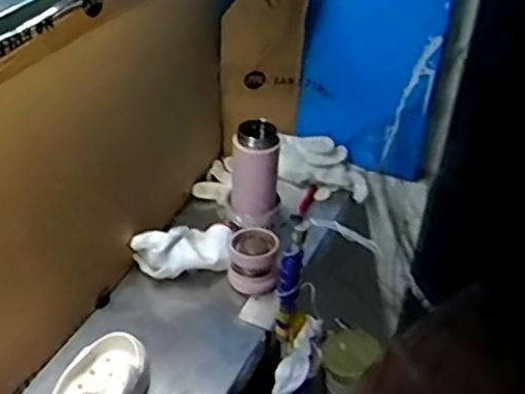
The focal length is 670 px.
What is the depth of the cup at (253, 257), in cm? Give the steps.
Edge pixels: (253, 227), (253, 295)
Actual span ≈ 9.3 cm
Span in pixels = 295 - 227 = 68 px
Depth = focal length × actual span / span in pixels = 670 × 9.3 / 68 = 91.6 cm
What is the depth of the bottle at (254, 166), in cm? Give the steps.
Edge pixels: (256, 119), (253, 226)
Actual span ≈ 15.0 cm
Span in pixels = √((256 - 253)² + (226 - 119)²) = 107 px
Depth = focal length × actual span / span in pixels = 670 × 15.0 / 107 = 93.9 cm
